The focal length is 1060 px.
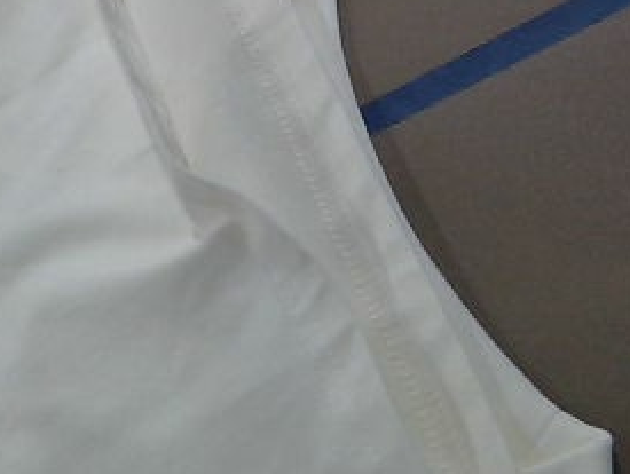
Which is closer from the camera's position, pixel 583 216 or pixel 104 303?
pixel 583 216

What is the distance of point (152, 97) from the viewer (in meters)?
0.339

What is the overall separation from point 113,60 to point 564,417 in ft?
0.613

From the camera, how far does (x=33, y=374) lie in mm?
328

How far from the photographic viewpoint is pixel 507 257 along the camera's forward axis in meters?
0.284

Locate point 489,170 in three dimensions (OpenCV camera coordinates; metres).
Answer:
(0.048, -0.018, 0.291)

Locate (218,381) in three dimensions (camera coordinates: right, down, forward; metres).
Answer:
(-0.028, 0.041, 0.303)

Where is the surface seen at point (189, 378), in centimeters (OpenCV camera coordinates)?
(-3.6, 4.1, 30.7)

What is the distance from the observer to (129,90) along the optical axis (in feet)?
1.130

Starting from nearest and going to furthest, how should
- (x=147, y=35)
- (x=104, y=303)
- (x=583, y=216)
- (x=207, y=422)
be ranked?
(x=583, y=216) → (x=207, y=422) → (x=104, y=303) → (x=147, y=35)

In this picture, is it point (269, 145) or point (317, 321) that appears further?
point (269, 145)

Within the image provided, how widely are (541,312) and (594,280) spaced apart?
0.016m

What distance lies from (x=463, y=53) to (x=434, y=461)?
0.114m

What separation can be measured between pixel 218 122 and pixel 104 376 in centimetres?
8.5

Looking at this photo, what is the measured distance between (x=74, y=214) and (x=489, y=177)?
5.21 inches

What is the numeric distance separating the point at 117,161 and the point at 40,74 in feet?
0.189

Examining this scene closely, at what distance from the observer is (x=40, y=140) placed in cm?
35.7

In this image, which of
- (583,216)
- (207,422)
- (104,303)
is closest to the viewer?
(583,216)

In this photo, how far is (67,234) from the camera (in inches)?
13.17

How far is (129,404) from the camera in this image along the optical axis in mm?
313

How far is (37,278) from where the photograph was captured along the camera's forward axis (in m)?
0.336

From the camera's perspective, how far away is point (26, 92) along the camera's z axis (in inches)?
14.47

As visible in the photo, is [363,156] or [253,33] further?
[253,33]
